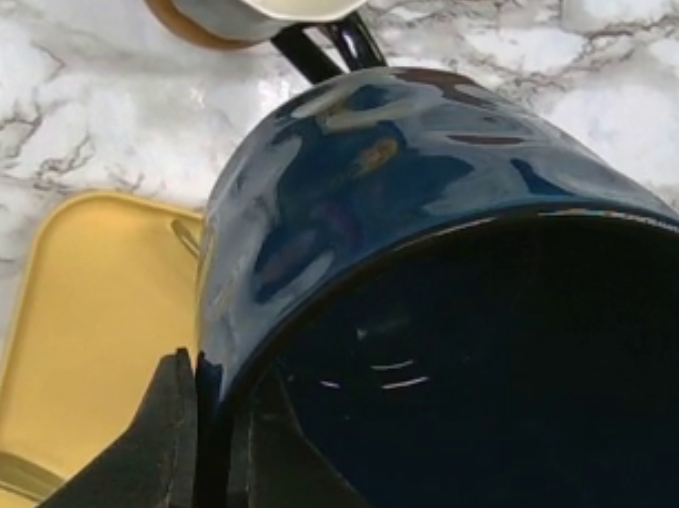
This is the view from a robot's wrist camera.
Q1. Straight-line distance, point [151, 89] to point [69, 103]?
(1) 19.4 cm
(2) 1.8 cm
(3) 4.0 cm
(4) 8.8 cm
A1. (3)

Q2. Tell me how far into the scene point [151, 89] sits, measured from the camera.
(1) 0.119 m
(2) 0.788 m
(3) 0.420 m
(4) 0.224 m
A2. (3)

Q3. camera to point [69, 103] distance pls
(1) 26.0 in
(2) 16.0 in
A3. (2)

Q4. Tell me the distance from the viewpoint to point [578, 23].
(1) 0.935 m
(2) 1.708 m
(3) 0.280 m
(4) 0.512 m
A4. (4)

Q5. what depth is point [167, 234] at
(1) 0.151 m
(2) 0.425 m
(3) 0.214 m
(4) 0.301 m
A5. (2)

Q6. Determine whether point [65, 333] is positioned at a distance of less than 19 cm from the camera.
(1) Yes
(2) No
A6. (2)

